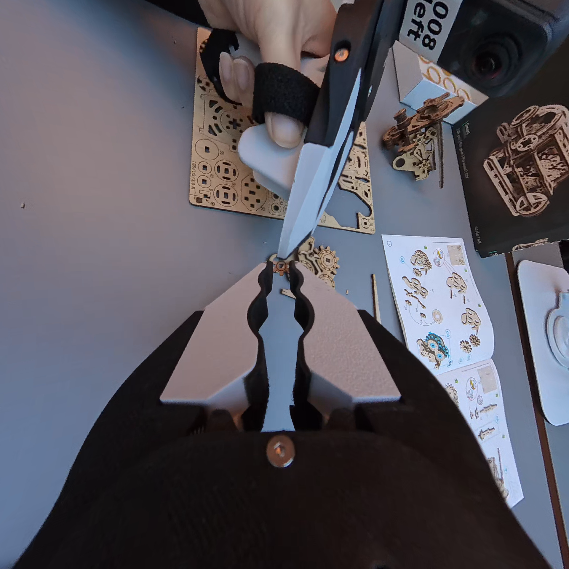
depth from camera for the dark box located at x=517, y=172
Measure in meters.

The camera is 0.275 meters from the dark box located at x=517, y=172.

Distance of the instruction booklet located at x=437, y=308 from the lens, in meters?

The instruction booklet located at x=437, y=308 sits about 0.262 meters away.

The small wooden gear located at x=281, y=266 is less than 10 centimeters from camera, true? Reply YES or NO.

NO

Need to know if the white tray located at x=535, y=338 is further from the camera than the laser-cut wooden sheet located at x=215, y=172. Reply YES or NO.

YES

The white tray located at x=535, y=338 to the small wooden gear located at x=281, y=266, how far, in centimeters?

My estimate is 38.5 centimeters.

